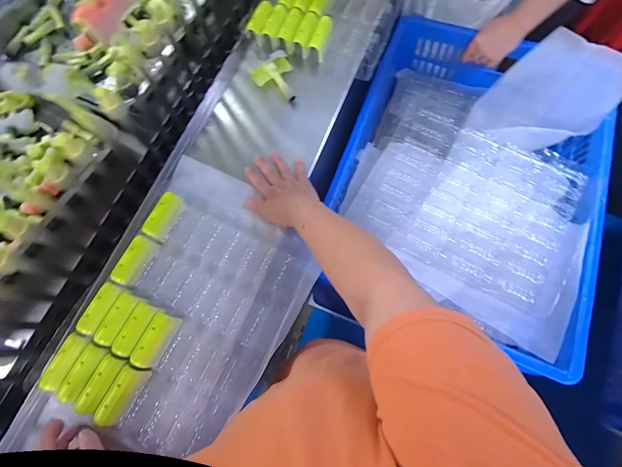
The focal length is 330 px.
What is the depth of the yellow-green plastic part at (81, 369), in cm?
45.4
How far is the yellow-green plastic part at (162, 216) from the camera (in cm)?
53.1
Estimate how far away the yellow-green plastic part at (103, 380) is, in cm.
45.0
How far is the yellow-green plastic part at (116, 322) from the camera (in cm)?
47.4
